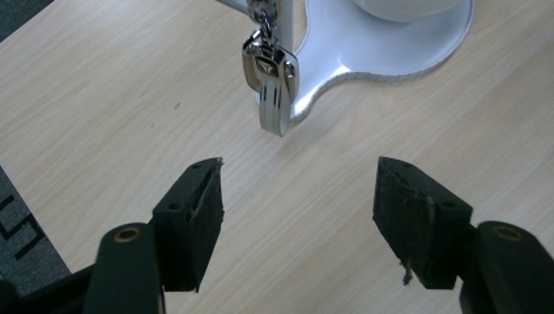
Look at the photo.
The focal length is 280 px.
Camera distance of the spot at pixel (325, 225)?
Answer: 0.270 m
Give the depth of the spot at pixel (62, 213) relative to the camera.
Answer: 0.288 m
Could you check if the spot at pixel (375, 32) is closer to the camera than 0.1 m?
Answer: No
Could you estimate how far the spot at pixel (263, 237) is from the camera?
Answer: 0.273 m
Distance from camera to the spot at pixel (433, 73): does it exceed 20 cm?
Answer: Yes
